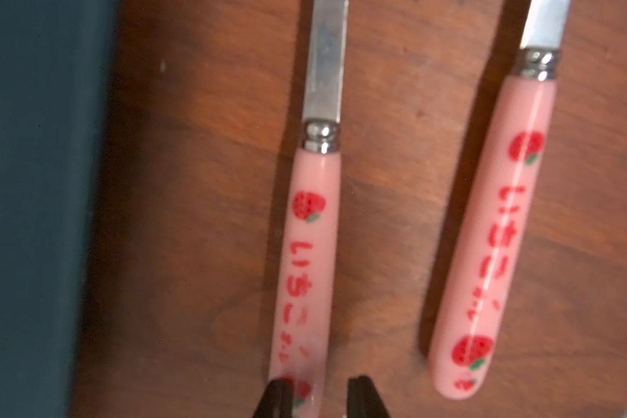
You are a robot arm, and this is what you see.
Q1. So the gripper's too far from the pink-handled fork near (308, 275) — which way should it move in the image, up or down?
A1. Up

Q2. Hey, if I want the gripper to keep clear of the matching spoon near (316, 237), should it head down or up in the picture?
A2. Down

